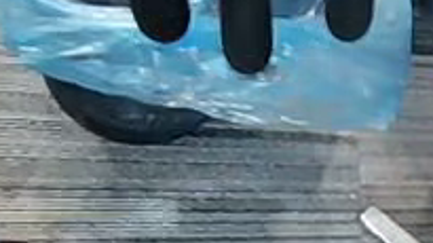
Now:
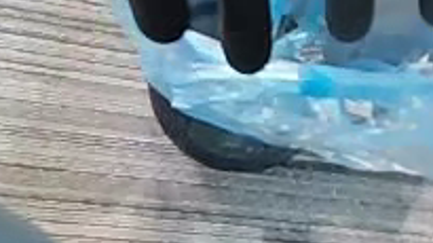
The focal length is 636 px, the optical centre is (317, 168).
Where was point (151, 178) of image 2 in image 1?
[52, 158]
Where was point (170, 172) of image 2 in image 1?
[72, 150]
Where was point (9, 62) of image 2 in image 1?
out of view
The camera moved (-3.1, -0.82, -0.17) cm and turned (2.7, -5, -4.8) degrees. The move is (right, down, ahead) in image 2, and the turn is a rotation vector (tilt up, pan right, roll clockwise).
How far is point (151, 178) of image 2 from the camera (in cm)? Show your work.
Match in image 1: (52, 158)
Lens distortion: small
Corrected for the turn = (52, 158) rotated by (-2.7, 5, 4.8) degrees = (116, 169)
Parallax in x = 116 - 151 = -35 px
Pixels from centre = 116 - 317 = -201 px
Depth = (focal length * move right - pixels from centre * move ahead) / parallax = (636 * (-3.1) - (-201) * (-0.17)) / (-35) = (-1971.6 - 34.17) / (-35) = -2005.77 / (-35) = 57.3 cm
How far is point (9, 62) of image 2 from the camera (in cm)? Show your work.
Match in image 1: out of view, so can't triangulate
Estimated depth ~ 56.4 cm
